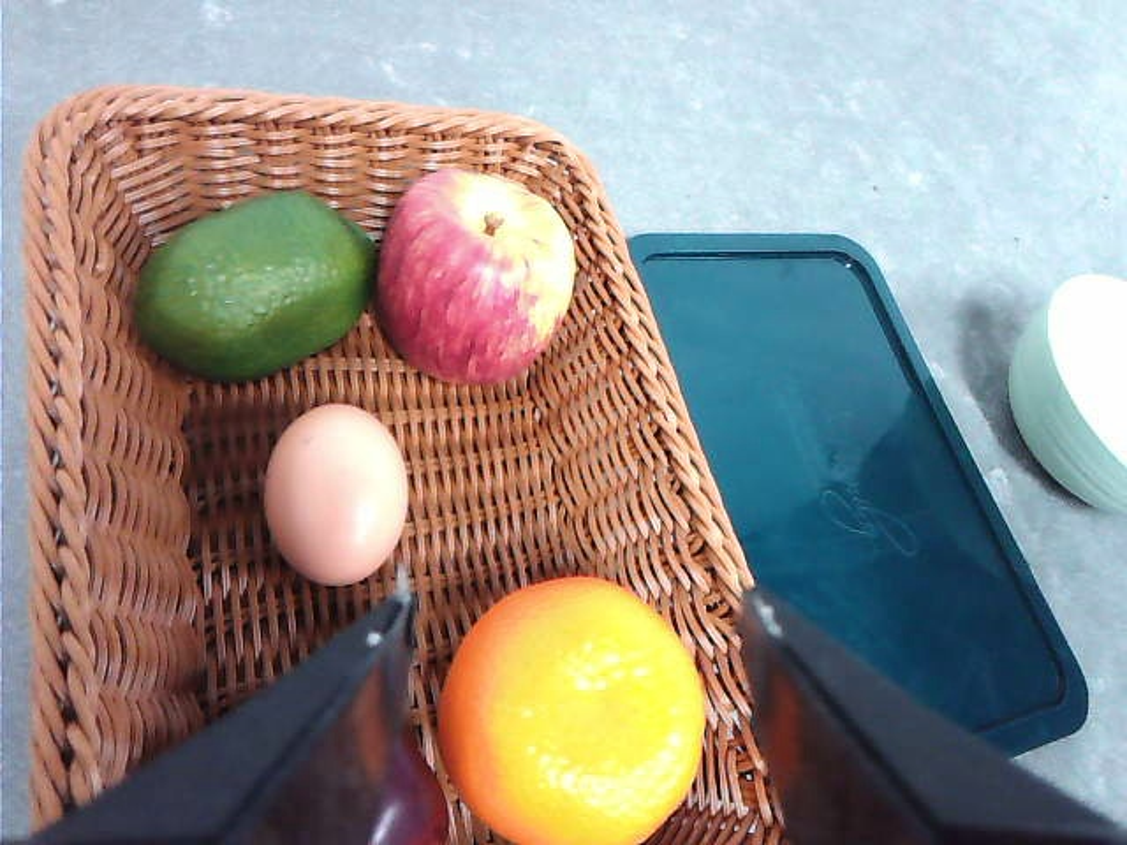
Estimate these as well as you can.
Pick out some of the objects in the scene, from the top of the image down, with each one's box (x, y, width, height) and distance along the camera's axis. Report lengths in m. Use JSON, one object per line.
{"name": "brown wicker basket", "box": [23, 86, 759, 757], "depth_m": 0.234}
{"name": "red apple", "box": [377, 169, 199, 215], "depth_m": 0.267}
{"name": "green avocado", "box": [134, 190, 241, 192], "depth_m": 0.255}
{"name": "dark teal tray", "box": [630, 234, 456, 519], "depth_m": 0.376}
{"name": "light green bowl", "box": [1009, 275, 118, 239], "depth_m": 0.410}
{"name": "pink egg", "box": [264, 405, 145, 181], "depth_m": 0.245}
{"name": "orange fruit", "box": [438, 577, 268, 268], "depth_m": 0.218}
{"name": "dark red fruit", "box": [370, 731, 77, 114], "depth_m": 0.199}

